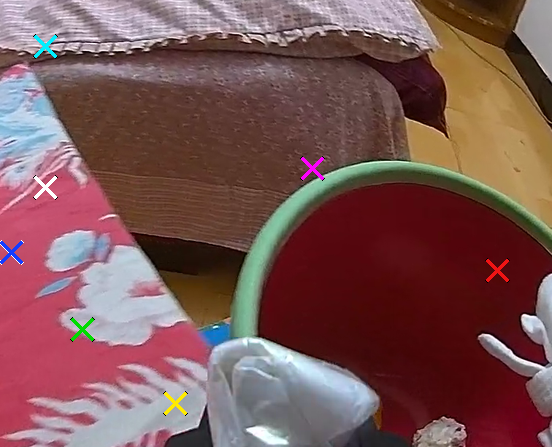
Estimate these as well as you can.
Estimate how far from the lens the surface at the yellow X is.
153 mm
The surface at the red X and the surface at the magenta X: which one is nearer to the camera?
the surface at the red X
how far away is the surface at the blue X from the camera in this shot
192 mm
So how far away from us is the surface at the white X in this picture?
224 mm
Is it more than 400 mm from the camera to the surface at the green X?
no
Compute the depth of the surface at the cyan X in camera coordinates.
532 mm
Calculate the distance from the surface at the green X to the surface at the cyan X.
526 mm
